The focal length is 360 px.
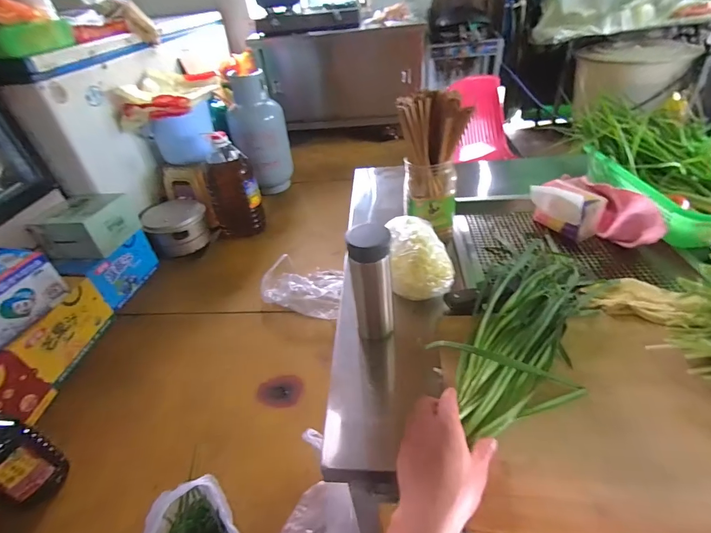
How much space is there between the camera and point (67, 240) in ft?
4.999

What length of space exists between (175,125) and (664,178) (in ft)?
5.831

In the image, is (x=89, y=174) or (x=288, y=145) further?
(x=288, y=145)

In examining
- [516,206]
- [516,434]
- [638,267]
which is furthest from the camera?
[516,206]

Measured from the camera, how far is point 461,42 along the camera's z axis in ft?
7.617

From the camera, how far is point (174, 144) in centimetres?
169.3

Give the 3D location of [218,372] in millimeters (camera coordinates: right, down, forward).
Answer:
(-484, 375, 1271)

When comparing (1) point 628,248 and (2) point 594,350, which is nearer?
(2) point 594,350

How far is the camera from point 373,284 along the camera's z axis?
54.2 centimetres

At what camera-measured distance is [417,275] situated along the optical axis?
2.026ft

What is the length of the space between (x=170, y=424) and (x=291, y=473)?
44.7 cm

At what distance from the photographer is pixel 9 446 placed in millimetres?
864

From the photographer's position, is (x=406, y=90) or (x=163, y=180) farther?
(x=406, y=90)

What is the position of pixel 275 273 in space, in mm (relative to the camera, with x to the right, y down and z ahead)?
(-340, 29, 1518)

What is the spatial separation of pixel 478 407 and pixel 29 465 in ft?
3.682

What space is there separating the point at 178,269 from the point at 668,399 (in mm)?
1832

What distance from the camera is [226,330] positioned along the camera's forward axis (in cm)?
132.5

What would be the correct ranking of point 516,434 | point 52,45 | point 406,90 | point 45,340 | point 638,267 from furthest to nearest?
point 406,90, point 52,45, point 45,340, point 638,267, point 516,434

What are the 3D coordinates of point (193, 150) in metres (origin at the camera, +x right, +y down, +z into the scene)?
(-0.775, -0.554, 1.721)

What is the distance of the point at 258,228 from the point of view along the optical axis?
194.2 cm

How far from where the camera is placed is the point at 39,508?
96.0 cm

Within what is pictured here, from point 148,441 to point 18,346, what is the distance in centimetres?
54.6

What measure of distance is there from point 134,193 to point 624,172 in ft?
6.116
